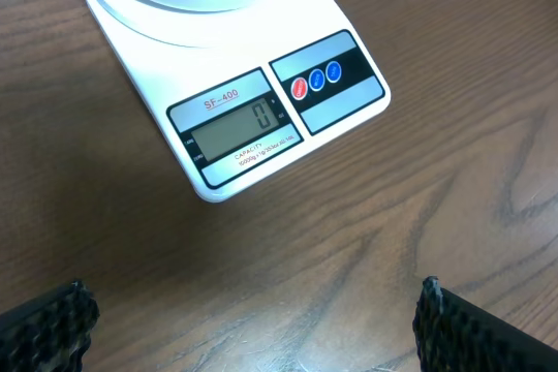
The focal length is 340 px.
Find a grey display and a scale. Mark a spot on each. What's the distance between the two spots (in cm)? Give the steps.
Grey display: pixel (236, 128), depth ~ 20.2 cm
Scale: pixel (253, 72), depth ~ 21.1 cm
Difference in the image plane ~ 3.8 cm
Depth difference = 21.1 - 20.2 = 0.9 cm
Distance = sqrt(difference in the image plane**2 + depth difference**2) = sqrt(3.8**2 + 0.9**2) = 3.9 cm
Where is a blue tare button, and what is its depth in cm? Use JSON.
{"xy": [334, 68], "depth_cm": 22.5}
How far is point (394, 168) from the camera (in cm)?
23.3
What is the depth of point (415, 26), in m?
0.28
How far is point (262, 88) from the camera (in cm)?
21.1
